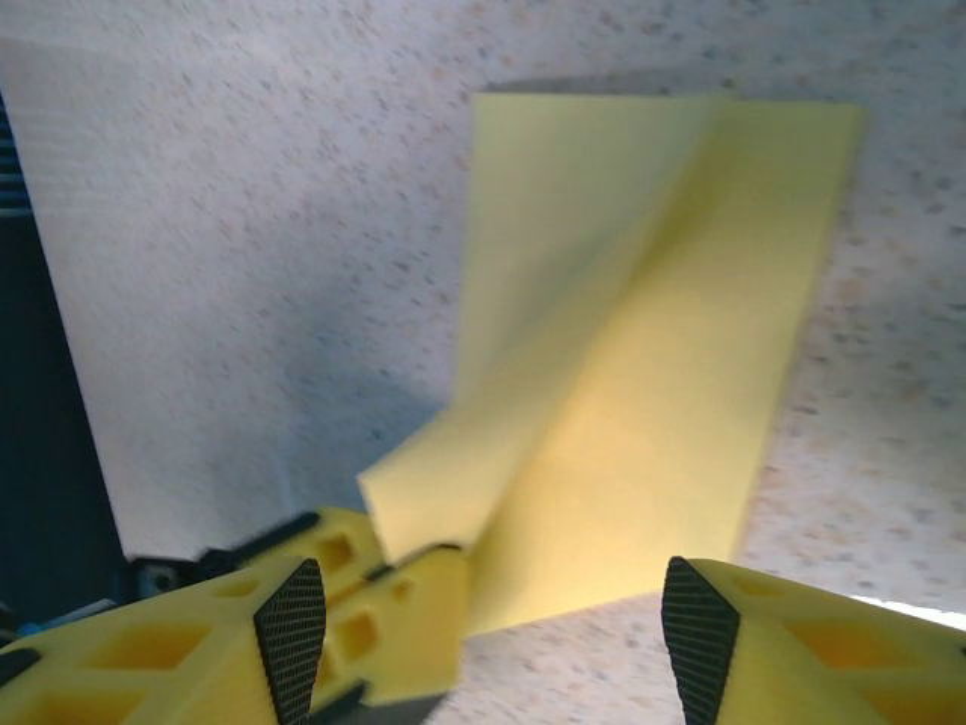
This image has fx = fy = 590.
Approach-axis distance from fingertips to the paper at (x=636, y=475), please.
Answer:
5 cm
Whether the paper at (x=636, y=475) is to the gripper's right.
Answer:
Yes
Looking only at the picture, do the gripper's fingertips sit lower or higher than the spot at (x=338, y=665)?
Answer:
Higher
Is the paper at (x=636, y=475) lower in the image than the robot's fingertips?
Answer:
No
